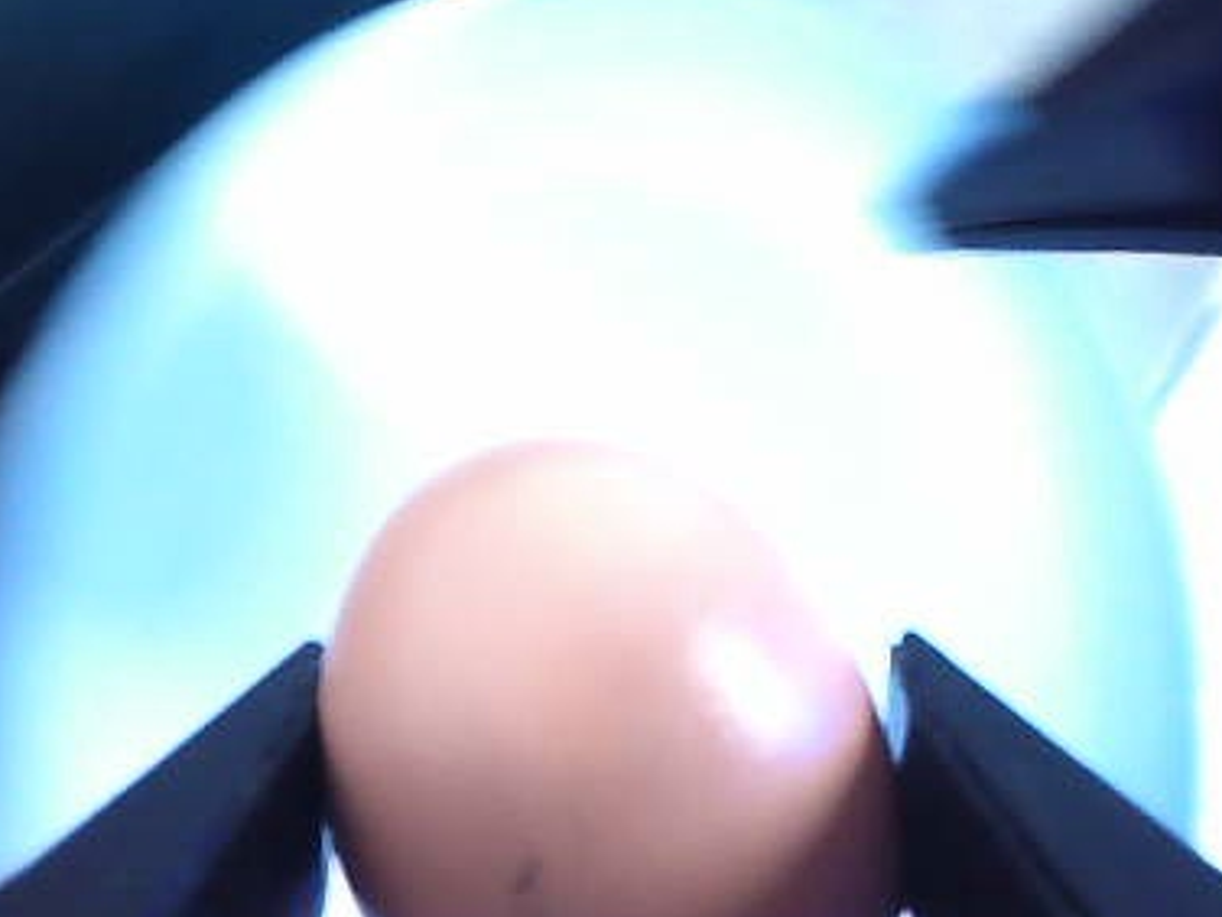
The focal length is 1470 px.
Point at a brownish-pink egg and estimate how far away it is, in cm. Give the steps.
Location: (612, 769)
Endpoints: (329, 772), (888, 772)
Size in the image = 888 − 329 = 559 px
True size ≈ 4.1 cm
Distance = focal length × true size / size in the image = 1470 × 4.1 / 559 = 10.8 cm
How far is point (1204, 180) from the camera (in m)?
0.23
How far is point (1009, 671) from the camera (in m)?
0.28
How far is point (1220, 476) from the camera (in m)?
0.42
